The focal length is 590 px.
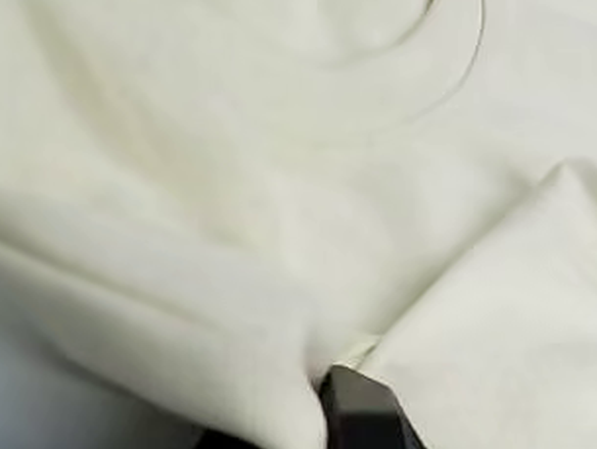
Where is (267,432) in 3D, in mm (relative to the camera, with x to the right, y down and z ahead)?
(-4, 23, 63)

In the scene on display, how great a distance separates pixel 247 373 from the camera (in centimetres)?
6.6

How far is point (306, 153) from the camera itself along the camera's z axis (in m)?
0.134

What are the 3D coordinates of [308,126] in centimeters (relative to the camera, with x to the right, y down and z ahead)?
(0.2, -2.1, 13.9)

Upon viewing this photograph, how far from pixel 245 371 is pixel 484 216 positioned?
0.094 metres

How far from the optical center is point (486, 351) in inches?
4.45

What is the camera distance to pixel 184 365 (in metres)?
0.069

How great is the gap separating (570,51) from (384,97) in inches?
3.66

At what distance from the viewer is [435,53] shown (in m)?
0.177

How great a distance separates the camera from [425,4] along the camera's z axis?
190mm

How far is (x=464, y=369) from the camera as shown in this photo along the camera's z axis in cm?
10.9

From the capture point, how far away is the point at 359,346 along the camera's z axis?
106mm

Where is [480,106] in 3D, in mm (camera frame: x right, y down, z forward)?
(50, -32, 173)

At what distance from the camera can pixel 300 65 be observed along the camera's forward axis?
0.151 metres
